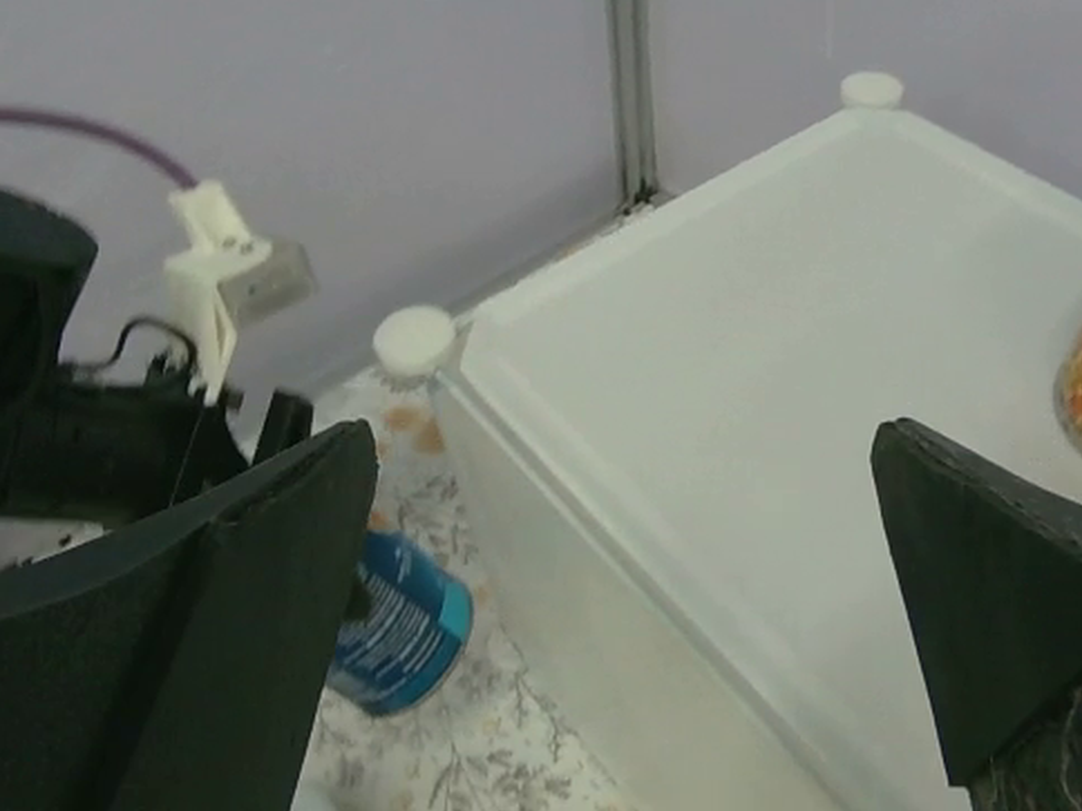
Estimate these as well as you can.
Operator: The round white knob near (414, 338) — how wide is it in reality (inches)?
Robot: 1.4 inches
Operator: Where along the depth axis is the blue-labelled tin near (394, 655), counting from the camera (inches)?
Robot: 17.1 inches
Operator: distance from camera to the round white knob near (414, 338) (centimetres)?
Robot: 38.1 centimetres
